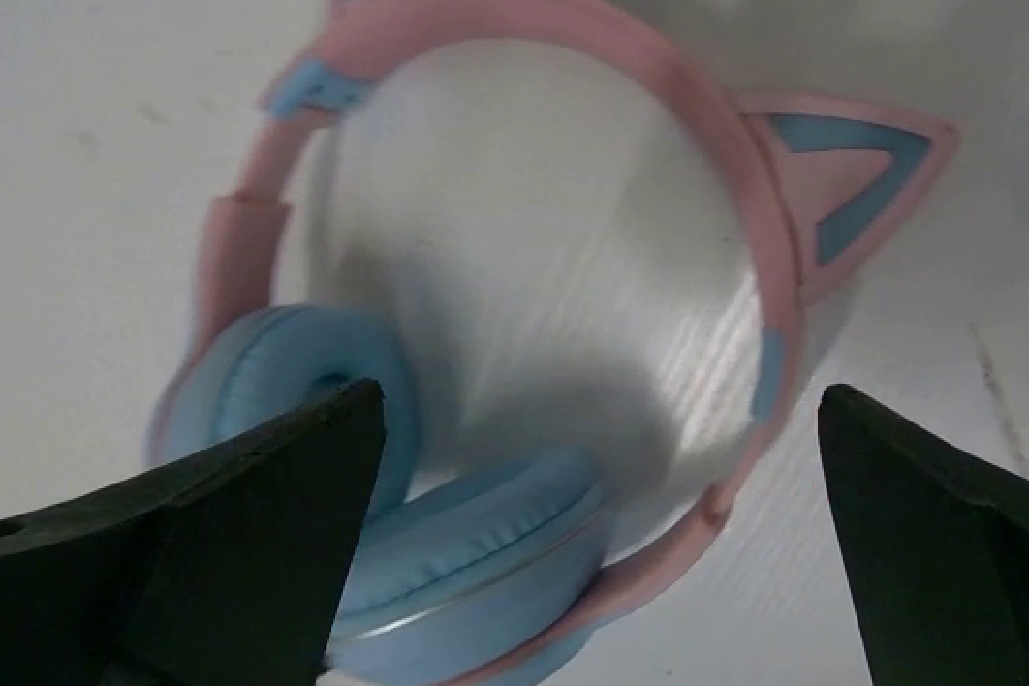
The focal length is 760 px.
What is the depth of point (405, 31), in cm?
20.7
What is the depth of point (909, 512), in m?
0.102
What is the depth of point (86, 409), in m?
0.331
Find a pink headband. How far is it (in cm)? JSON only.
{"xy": [818, 198], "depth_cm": 17.6}
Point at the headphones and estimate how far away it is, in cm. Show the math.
Position in the image: (479, 586)
Edge pixels: (328, 660), (645, 26)
Apparent span = √((645 - 328)² + (660 - 26)²) = 709 px
True span ≈ 17.8 cm
Depth = focal length · true span / apparent span = 760 · 17.8 / 709 = 19.1 cm
